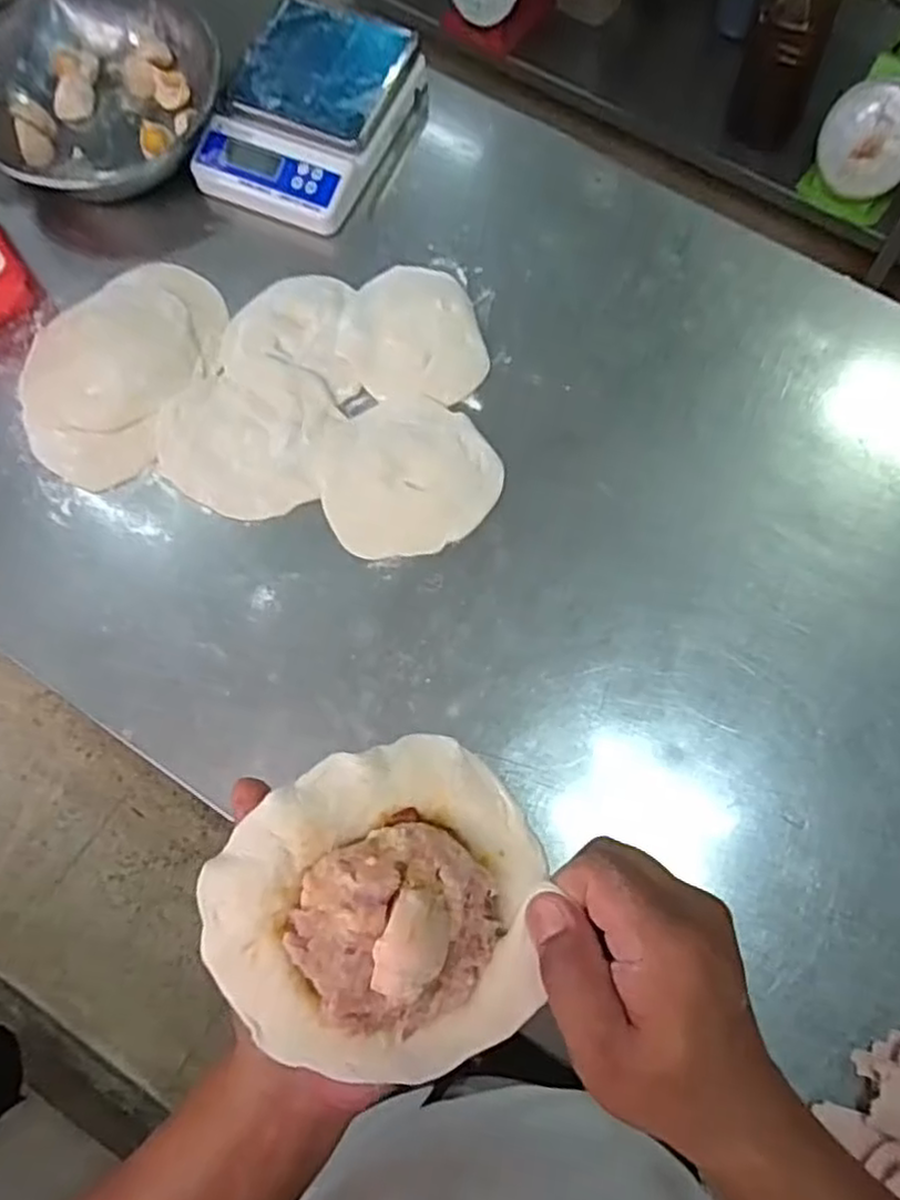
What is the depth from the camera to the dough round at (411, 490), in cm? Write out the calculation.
Edges: (318, 475), (505, 475)
True span parallel to the image plane ~ 16.0 cm
Span in pixels = 505 - 318 = 187 px
Focal length ~ 740 px
Distance from the camera = focal length * true span / span in pixels = 740 * 16.0 / 187 = 63.3 cm
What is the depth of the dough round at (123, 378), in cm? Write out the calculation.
Edges: (184, 267), (49, 471)
True span parallel to the image plane ~ 22.0 cm
Span in pixels = sqrt((184 - 49)**2 + (471 - 267)**2) = 245 px
Distance from the camera = focal length * true span / span in pixels = 740 * 22.0 / 245 = 66.4 cm
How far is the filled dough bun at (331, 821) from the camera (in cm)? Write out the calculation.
Edges: (195, 887), (553, 887)
True span parallel to the image plane ~ 14.2 cm
Span in pixels = 553 - 195 = 358 px
Distance from the camera = focal length * true span / span in pixels = 740 * 14.2 / 358 = 29.4 cm
